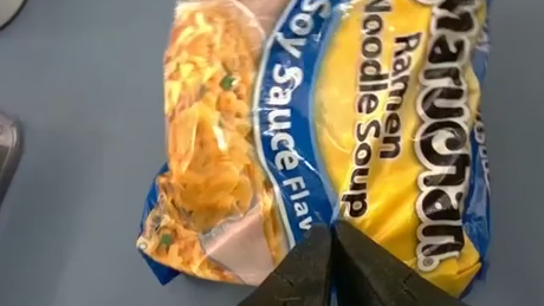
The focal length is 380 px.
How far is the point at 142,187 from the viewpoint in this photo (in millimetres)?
164

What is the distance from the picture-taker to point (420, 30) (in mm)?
100

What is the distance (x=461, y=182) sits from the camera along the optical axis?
0.090 metres

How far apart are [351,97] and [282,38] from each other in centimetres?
2.9

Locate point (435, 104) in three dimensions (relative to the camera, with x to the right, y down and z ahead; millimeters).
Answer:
(42, -12, 95)

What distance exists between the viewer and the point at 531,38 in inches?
5.58

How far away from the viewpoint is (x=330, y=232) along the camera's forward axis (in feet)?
0.312

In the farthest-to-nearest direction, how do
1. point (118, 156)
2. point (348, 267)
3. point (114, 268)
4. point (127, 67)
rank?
point (127, 67) > point (118, 156) > point (114, 268) > point (348, 267)

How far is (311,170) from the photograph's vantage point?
0.337 ft

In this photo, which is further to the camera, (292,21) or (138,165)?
(138,165)

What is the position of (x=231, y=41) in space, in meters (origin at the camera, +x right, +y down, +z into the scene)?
(-0.012, -0.034, 0.120)

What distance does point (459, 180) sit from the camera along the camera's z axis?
3.56 inches

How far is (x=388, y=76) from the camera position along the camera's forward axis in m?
0.100

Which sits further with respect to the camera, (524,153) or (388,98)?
(524,153)

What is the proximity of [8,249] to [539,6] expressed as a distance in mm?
243

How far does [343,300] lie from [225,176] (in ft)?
0.153

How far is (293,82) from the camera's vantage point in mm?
110

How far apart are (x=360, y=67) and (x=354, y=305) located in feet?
0.201

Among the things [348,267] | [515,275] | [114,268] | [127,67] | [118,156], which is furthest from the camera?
[127,67]

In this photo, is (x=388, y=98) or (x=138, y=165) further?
(x=138, y=165)

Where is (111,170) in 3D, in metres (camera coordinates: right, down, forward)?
(-0.070, 0.008, 0.173)

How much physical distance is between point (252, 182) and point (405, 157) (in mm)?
42
